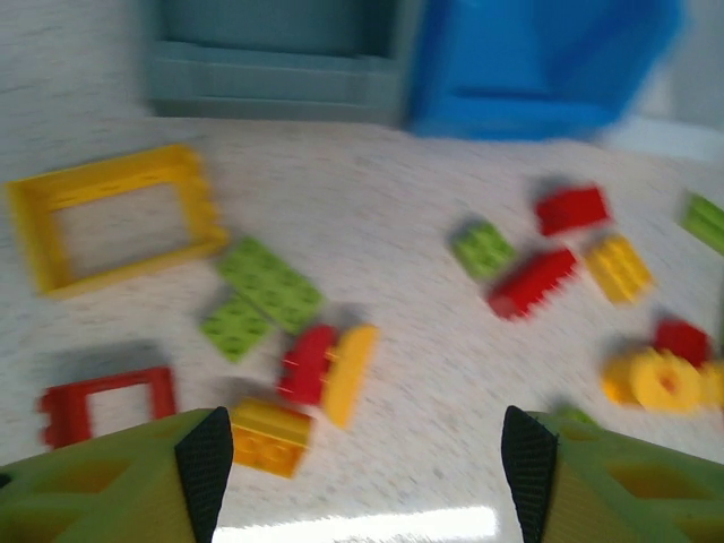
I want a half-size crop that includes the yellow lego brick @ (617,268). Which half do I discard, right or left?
left
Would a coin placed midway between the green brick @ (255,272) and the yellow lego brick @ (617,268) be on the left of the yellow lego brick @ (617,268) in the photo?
yes
